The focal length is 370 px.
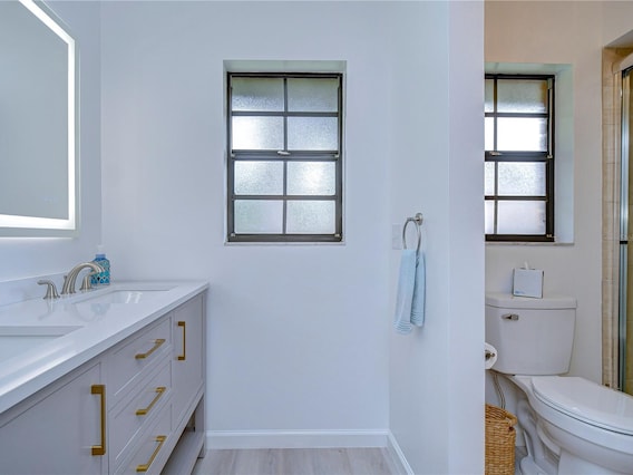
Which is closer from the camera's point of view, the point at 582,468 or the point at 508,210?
the point at 582,468

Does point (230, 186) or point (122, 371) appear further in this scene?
point (230, 186)

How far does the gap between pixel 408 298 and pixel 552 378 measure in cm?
86

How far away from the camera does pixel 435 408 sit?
4.71 ft

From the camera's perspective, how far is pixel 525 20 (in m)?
2.01

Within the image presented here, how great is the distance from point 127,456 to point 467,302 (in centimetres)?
117

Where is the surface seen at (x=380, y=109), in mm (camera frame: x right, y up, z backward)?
(351, 704, -2046)

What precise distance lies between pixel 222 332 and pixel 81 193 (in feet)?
3.31

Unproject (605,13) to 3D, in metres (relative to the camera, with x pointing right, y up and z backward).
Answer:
(1.53, 1.19, -2.01)

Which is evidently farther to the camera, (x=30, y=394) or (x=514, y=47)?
(x=514, y=47)

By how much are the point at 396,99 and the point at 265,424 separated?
1.88 m

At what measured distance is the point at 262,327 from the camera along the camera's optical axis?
201 centimetres

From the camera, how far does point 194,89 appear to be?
1.99m

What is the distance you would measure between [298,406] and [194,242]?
3.49ft

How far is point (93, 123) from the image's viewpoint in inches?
74.3

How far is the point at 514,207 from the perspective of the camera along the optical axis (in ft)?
6.90

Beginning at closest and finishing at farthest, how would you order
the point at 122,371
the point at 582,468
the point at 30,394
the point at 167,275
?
1. the point at 30,394
2. the point at 122,371
3. the point at 582,468
4. the point at 167,275

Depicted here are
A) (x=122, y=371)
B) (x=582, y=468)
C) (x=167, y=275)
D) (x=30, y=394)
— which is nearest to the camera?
(x=30, y=394)

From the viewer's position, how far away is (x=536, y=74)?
82.8 inches

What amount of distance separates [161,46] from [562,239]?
7.96 feet

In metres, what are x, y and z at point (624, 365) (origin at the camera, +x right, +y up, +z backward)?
(1.64, -0.68, -2.02)

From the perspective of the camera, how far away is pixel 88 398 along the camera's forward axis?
830 mm

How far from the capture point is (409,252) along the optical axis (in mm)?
1550
